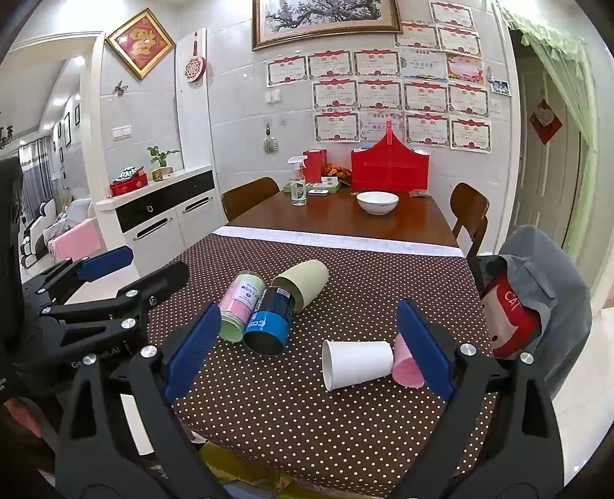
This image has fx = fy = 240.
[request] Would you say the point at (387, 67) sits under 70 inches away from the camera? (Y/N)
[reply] Y
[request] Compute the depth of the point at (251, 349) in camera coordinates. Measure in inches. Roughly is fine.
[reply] about 13 inches
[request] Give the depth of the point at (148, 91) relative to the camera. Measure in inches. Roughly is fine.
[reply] about 48 inches
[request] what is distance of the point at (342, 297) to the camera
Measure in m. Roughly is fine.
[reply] about 0.46 metres
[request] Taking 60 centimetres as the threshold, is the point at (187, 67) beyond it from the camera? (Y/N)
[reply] Y
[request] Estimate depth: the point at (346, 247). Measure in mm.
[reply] about 646 millimetres
